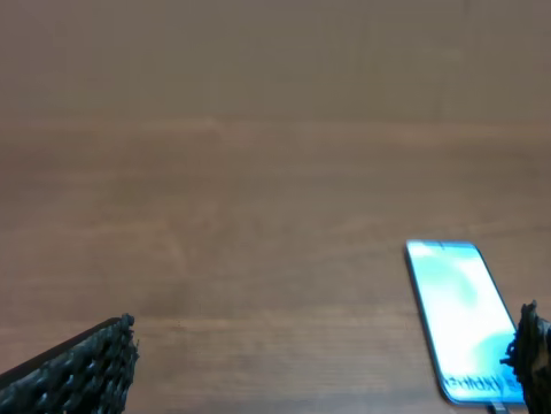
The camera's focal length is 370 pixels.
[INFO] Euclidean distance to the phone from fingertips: 0.259 m.
